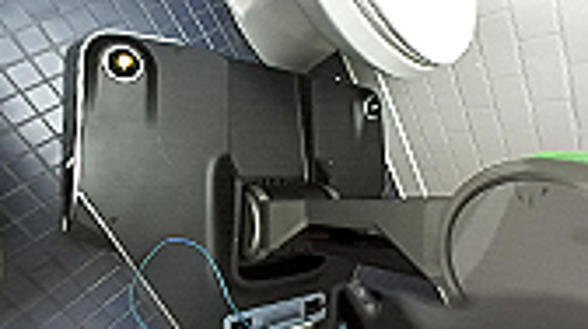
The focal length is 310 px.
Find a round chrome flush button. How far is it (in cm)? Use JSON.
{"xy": [124, 64], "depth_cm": 46.3}
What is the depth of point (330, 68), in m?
1.03
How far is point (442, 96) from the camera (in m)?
0.92
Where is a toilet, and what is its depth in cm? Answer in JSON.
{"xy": [407, 36], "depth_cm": 54.4}
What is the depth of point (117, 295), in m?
0.73
